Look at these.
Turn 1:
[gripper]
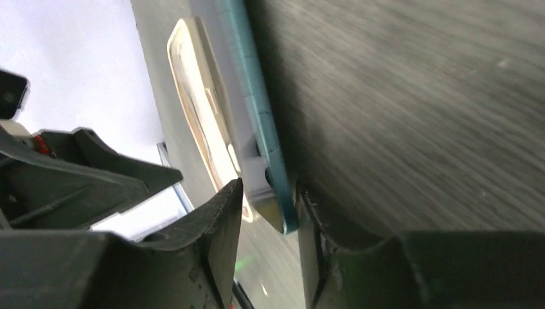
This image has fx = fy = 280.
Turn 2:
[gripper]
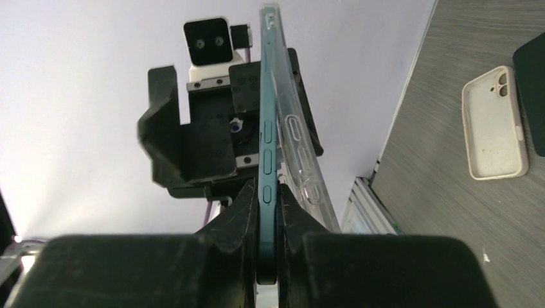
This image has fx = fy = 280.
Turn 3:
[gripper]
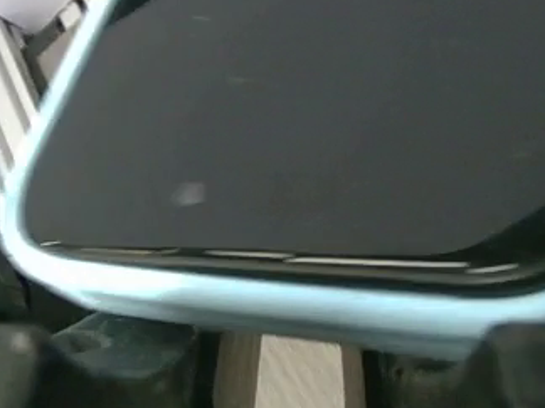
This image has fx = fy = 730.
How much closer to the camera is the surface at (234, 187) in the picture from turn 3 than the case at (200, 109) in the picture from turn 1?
16.8 centimeters
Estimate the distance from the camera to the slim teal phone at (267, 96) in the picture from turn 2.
13.0 centimeters
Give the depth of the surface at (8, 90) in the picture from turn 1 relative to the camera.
23.5 centimeters
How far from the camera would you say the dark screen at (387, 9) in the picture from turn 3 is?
7.2 centimeters
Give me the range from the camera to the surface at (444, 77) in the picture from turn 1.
7.0 centimeters
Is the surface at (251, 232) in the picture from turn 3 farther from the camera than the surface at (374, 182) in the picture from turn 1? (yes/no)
No
